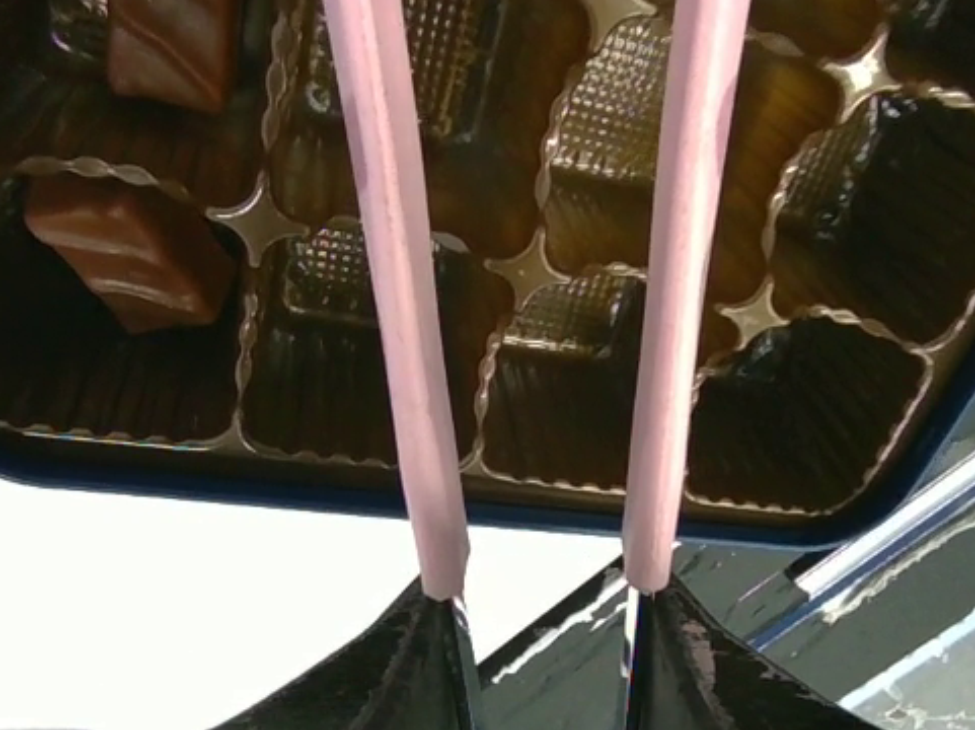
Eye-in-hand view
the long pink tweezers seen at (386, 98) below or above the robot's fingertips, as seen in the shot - above
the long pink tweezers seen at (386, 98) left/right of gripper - left
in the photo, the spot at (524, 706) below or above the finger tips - below
